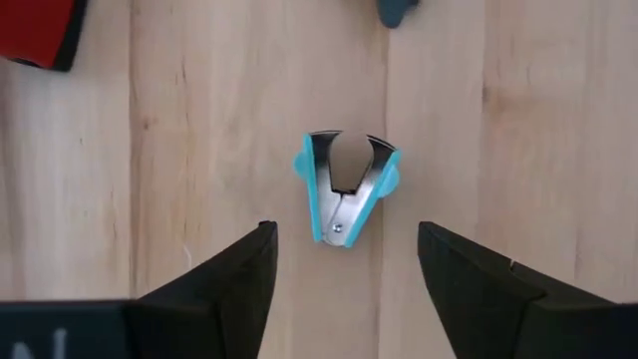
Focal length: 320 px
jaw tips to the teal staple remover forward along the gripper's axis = 1.7 inches
